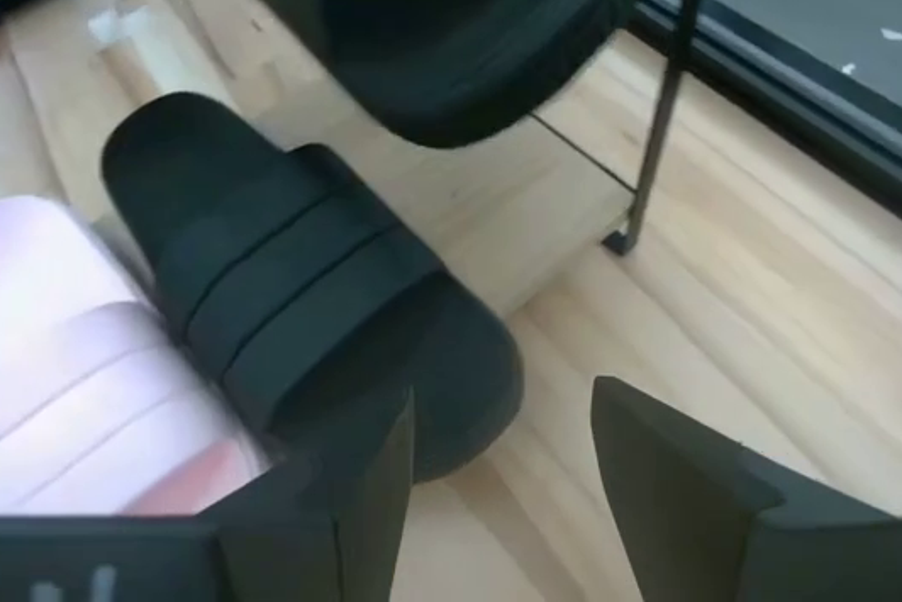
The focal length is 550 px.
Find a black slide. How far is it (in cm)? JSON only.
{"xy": [321, 312], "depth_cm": 19.3}
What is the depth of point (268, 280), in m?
0.196
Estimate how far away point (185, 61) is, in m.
0.444
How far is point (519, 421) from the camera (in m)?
0.268
